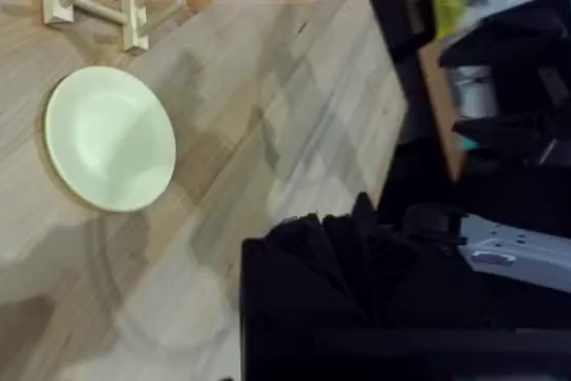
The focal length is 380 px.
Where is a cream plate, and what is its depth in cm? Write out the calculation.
Position in the image: (109, 132)
Endpoints: (64, 81), (157, 197)
Span in the image = √((157 - 64)² + (197 - 81)²) = 149 px
Physical span ≈ 11.3 cm
Distance from the camera = focal length × physical span / span in the image = 380 × 11.3 / 149 = 28.8 cm
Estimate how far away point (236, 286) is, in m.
0.398
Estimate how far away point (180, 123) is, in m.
0.370
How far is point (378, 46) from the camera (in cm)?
82.6
